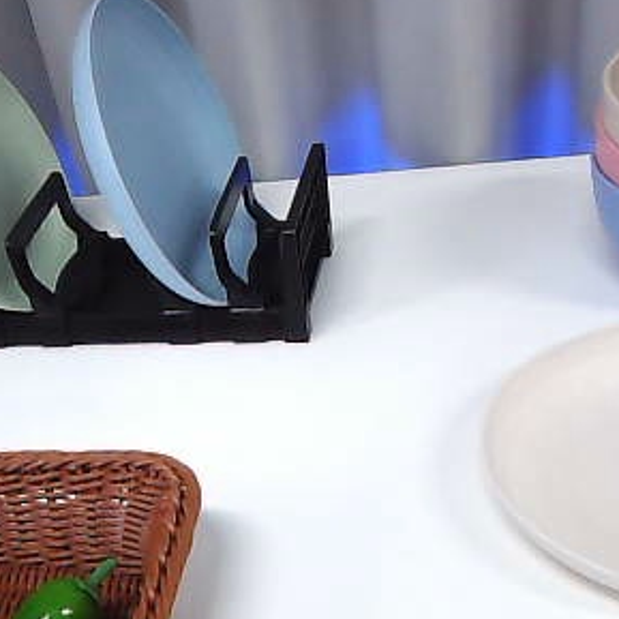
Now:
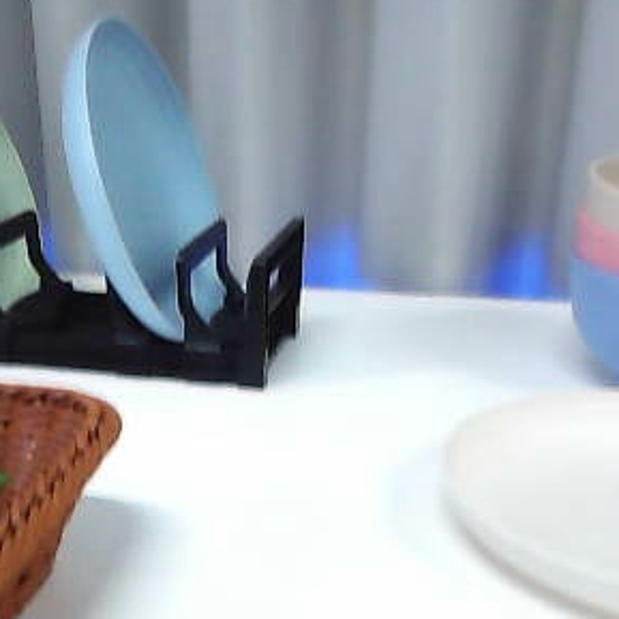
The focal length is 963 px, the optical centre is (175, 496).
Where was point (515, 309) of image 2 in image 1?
[544, 173]
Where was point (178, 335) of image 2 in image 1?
[221, 302]
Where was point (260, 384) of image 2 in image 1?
[304, 337]
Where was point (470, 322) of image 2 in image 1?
[500, 201]
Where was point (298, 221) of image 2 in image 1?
[319, 149]
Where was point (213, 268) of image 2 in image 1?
[241, 208]
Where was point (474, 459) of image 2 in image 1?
[511, 426]
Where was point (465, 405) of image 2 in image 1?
[501, 330]
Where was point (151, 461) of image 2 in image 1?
[220, 454]
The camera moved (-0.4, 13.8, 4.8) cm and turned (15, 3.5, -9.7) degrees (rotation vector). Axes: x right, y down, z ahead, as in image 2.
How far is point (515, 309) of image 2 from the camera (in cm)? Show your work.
Same point in image 1: (544, 173)
Lens distortion: small
With the camera's turn undone = (544, 173) rotated by (-15, -3.5, 9.7) degrees = (489, 496)
Disparity in y = 496 - 309 = 187 px
Pixels from centre = 496 - 496 = 0 px
Depth = (focal length * move down - pixels from centre * move ahead) / disparity = (963 * 13.8 - 0 * 4.8) / 187 = (13289.4 - 0) / 187 = 13289.4 / 187 = 71.1 cm
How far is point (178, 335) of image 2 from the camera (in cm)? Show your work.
Same point in image 1: (221, 302)
Lens distortion: small
With the camera's turn undone = (221, 302) rotated by (-15, -3.5, 9.7) degrees = (172, 561)
Disparity in y = 561 - 335 = 226 px
Pixels from centre = 561 - 496 = 65 px
Depth = (focal length * move down - pixels from centre * move ahead) / disparity = (963 * 13.8 - 65 * 4.8) / 226 = (13289.4 - 312) / 226 = 12977.4 / 226 = 57.4 cm
